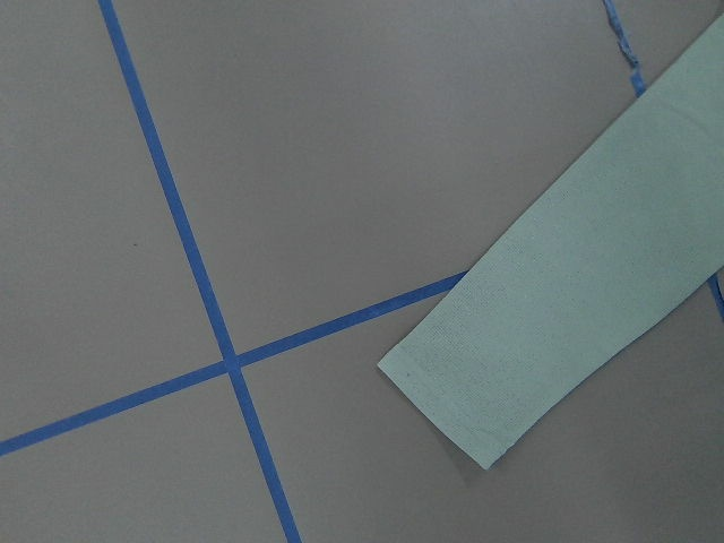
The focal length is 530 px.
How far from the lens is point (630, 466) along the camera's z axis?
0.434 m

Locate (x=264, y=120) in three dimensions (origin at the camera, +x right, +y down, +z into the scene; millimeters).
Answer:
(-80, -125, 426)

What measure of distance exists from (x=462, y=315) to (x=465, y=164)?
0.125 metres

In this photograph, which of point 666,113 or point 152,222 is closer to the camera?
point 152,222

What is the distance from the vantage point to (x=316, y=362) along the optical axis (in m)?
0.418

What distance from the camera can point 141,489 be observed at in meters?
0.402

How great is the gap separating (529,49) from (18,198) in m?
0.433

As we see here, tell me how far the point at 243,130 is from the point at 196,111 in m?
0.040

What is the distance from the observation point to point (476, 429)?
16.60 inches

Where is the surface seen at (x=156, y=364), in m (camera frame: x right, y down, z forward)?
(-0.160, 0.070, 0.408)

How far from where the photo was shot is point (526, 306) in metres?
0.434

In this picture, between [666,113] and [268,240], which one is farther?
[666,113]

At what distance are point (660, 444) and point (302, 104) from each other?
408 mm

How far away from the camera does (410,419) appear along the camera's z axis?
0.422 meters

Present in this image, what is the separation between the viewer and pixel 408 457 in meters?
0.420

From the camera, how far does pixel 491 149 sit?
0.440 metres

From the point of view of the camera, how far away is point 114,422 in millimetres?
403

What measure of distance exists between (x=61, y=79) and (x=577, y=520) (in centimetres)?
54.5

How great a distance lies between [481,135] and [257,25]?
0.672ft

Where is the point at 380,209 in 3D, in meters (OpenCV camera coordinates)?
(0.015, -0.053, 0.430)
